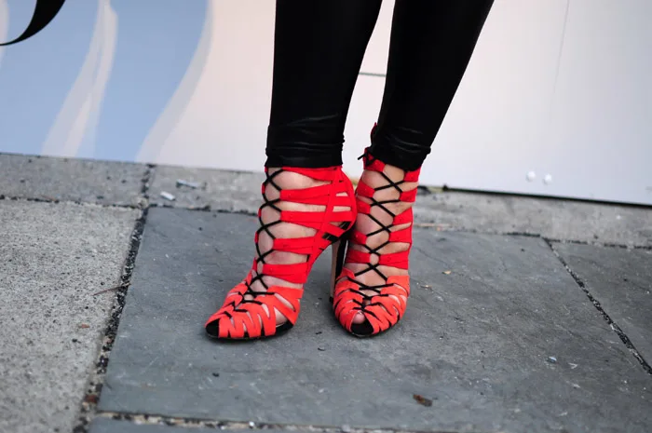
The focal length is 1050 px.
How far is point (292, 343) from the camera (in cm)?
121.4
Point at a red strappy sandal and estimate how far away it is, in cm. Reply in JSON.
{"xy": [394, 287], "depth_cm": 129.8}
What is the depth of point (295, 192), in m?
1.201
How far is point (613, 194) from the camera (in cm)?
178.1
